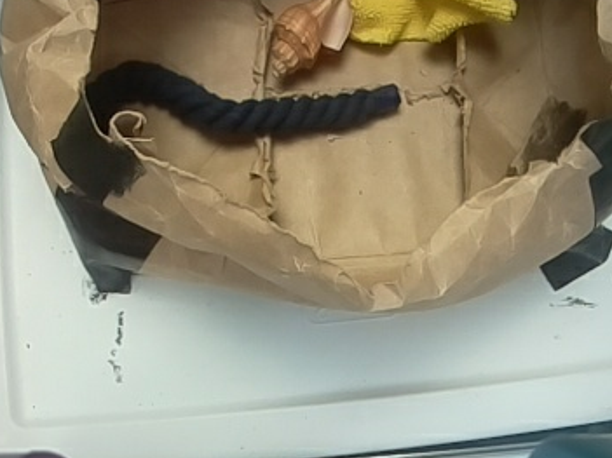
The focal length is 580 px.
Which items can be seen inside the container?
A dark twisted rope, an orange-brown seashell and a piece of yellow fabric are inside it.

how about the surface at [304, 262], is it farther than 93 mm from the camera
Yes

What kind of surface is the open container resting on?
A white, smooth surface with dark marks

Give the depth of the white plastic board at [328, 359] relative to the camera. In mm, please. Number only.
283

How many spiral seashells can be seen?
There is one spiral seashell.

